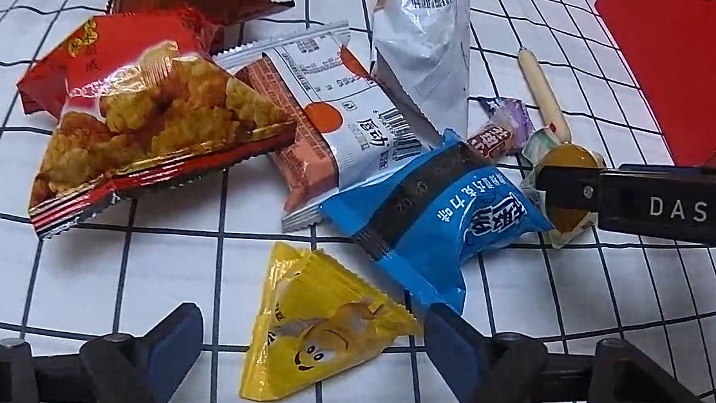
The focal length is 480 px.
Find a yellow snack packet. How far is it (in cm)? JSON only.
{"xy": [320, 320], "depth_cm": 13.5}
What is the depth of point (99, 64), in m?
0.140
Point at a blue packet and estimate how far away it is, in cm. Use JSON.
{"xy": [446, 207], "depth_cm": 15.6}
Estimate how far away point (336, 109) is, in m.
0.185
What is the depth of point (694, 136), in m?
0.236
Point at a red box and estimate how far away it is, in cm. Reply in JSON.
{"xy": [689, 53], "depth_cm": 23.7}
